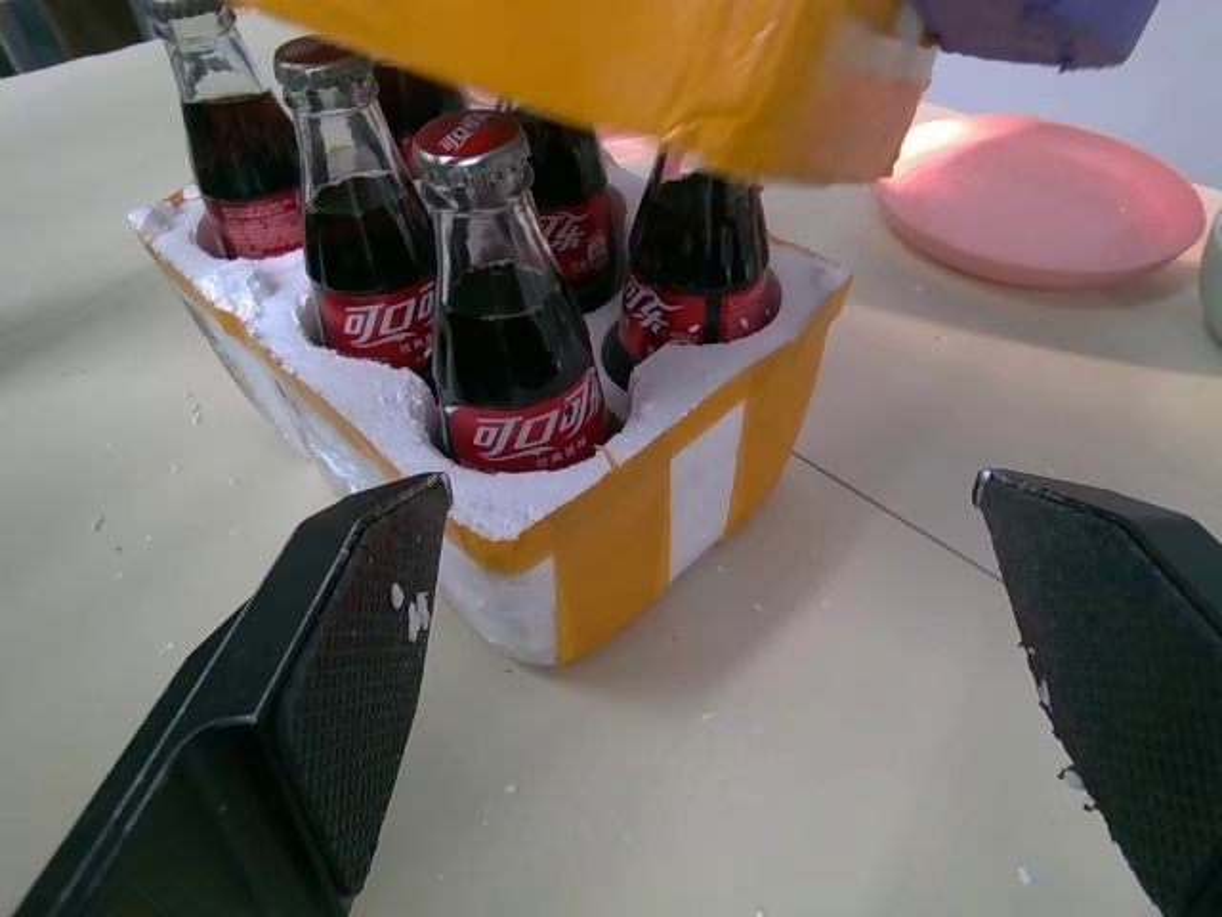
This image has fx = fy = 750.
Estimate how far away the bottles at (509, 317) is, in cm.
19.8
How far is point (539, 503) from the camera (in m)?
0.205
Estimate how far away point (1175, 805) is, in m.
0.066
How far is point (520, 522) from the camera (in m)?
0.202
